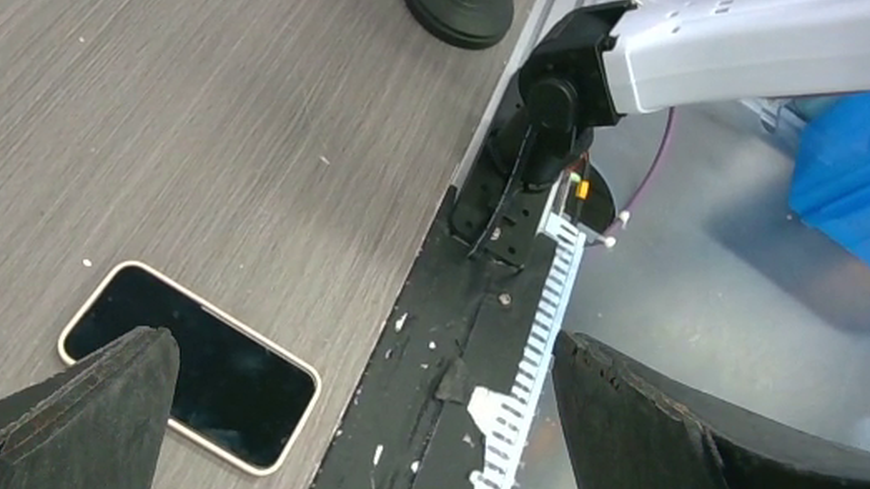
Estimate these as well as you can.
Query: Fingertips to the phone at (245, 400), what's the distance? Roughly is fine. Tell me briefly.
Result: approx 27 centimetres
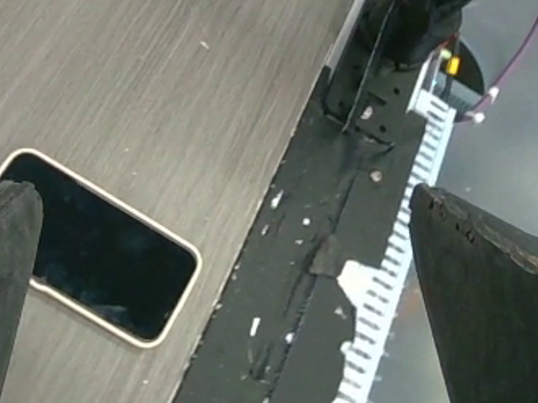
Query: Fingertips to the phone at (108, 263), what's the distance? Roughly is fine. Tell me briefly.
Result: approx 30 centimetres
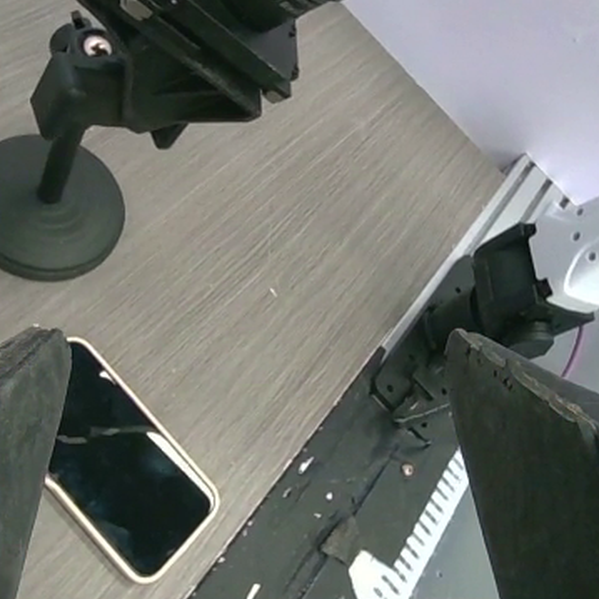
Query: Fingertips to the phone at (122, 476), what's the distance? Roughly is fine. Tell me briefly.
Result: approx 29 centimetres
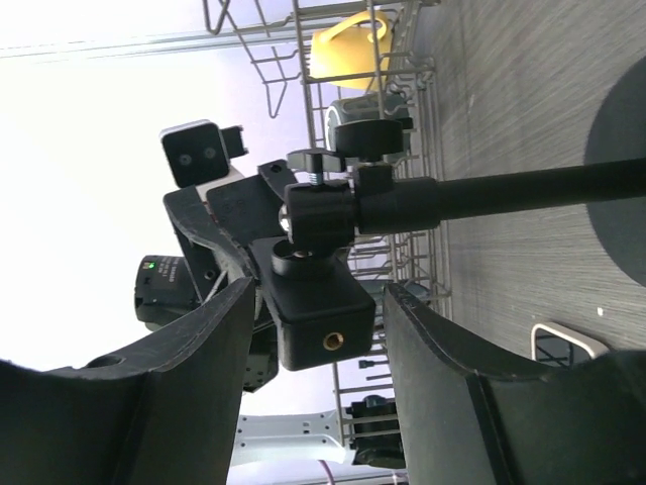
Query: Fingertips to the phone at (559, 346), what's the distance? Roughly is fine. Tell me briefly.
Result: approx 20 centimetres
